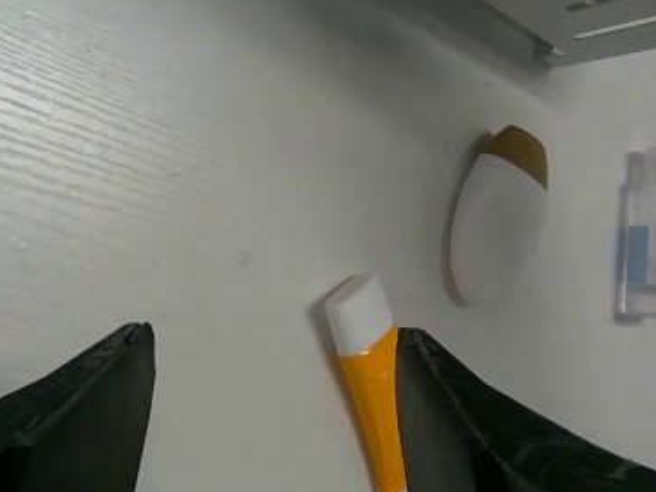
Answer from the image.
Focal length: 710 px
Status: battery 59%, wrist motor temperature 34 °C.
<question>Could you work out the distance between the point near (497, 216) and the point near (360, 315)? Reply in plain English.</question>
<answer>The direct distance between the point near (497, 216) and the point near (360, 315) works out to 10.7 cm.</answer>
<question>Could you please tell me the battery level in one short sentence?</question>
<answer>The battery level is 59%.</answer>
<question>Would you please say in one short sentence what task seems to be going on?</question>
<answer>The gripper seems to be getting ready to pick something up from the pale surface.</answer>
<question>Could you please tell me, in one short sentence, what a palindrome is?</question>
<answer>A palindrome is a word or phrase that reads the same forwards and backwards, such as "level".</answer>
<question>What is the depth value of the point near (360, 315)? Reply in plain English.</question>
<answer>The distance from the camera to the point near (360, 315) is 33.2 cm.</answer>
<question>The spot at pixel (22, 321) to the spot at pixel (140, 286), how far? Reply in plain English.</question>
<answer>Between the spot at pixel (22, 321) and the spot at pixel (140, 286), the distance is 4.7 cm.</answer>
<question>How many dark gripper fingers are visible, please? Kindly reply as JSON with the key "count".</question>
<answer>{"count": 2}</answer>
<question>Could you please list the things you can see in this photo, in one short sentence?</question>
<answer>I can see an orange and white stick-like object, a white oval object with a brownish end, part of a clear plastic item, part of a grey object and two dark gripper fingers on a pale surface.</answer>
